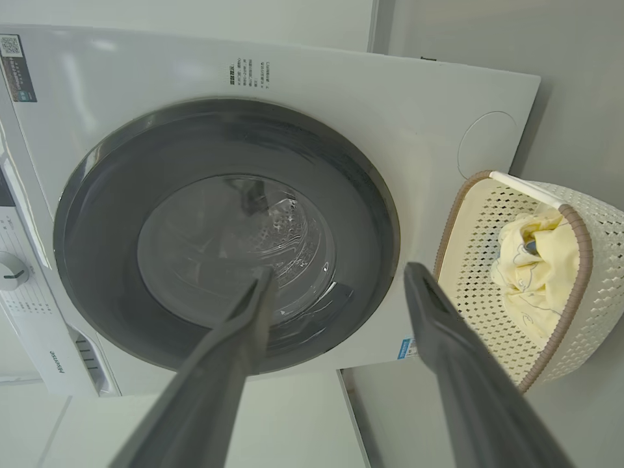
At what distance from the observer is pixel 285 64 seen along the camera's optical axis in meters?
0.389

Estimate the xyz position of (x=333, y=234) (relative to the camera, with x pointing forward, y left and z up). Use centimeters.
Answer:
(52.7, -3.6, -0.1)

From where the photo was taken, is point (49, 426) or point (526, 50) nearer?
point (526, 50)

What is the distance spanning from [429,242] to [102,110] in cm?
50.8

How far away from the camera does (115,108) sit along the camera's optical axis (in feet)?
1.270

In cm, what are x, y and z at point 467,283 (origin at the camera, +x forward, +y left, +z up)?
(55.6, -27.8, -9.0)

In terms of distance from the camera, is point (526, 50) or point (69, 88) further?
point (526, 50)

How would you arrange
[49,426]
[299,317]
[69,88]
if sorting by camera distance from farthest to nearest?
[49,426], [299,317], [69,88]

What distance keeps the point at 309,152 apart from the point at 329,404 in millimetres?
1279

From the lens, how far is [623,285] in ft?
1.036

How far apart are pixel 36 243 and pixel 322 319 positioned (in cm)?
42.4

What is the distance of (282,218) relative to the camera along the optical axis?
546 millimetres

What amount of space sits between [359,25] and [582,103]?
727 mm

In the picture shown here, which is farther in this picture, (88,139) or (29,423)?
(29,423)

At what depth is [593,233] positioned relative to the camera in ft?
0.989

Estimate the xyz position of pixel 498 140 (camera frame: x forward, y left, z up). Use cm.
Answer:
(48.6, -29.6, 14.9)

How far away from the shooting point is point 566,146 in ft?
1.458

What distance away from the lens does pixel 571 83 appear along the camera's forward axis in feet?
1.419

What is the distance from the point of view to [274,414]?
132.4cm

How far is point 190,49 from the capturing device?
37.0 cm

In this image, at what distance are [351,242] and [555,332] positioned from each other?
28.4 cm

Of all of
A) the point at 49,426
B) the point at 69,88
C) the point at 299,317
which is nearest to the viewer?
the point at 69,88

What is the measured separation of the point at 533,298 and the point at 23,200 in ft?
2.184
